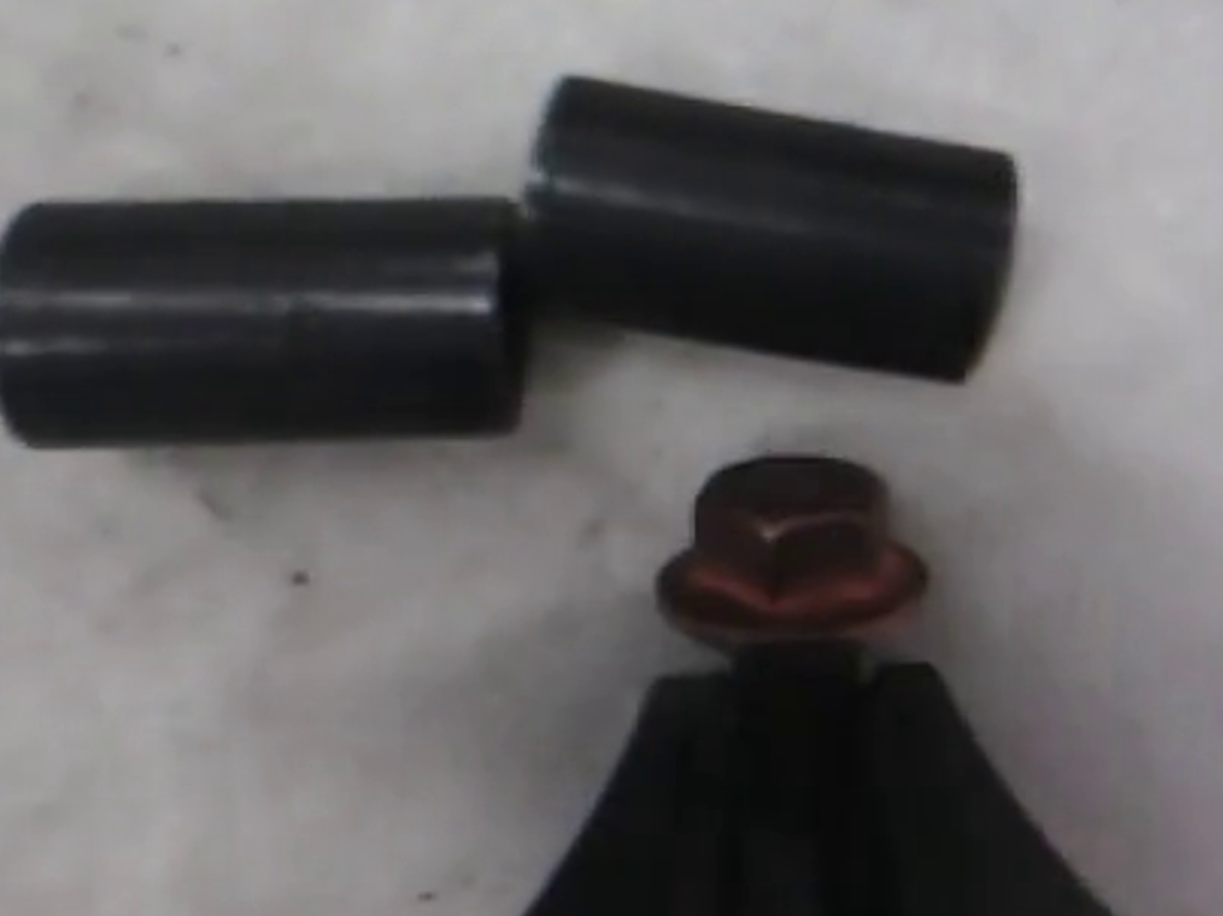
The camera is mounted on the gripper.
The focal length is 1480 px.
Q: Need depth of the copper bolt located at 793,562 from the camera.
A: Roughly 96 mm.
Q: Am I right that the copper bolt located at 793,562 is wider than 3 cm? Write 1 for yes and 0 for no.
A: 0
